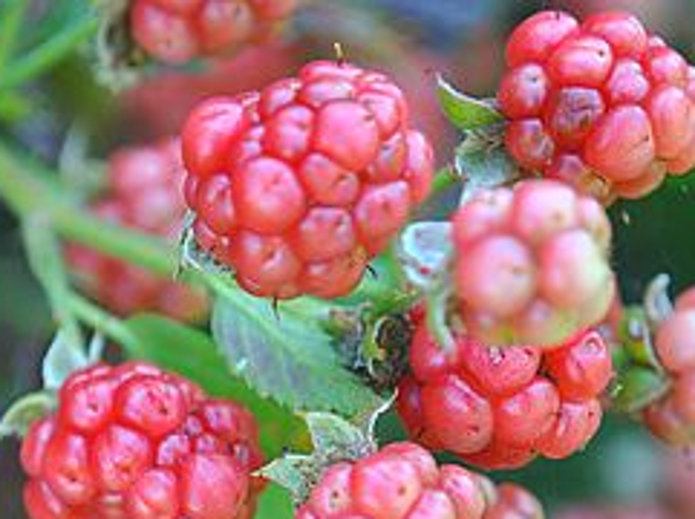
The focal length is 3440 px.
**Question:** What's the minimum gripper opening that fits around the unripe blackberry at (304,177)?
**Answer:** Maybe 1.4 cm.

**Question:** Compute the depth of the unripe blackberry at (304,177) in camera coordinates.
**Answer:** Roughly 18.8 cm from the viewpoint.

